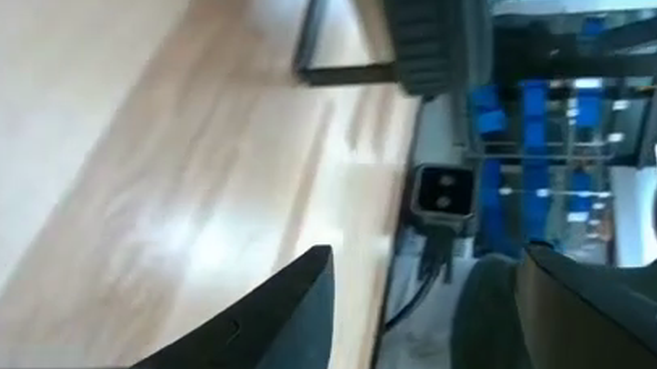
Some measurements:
What distance is there between the spot at pixel x=551, y=342 and the spot at pixel x=216, y=332? Measure in centimeters. Round it. Digits only.
5
Camera distance of the spot at pixel x=596, y=322? Measure in centimeters. Round it. Digits only.
7
How far from the camera would you say the spot at pixel x=216, y=332 is? Measure in centimeters. Round it. Digits only.
7
Measure the straight-line distance from the spot at pixel x=651, y=335 to the spot at pixel x=277, y=300. Measure in centimeters. Round it. Digits only.
5
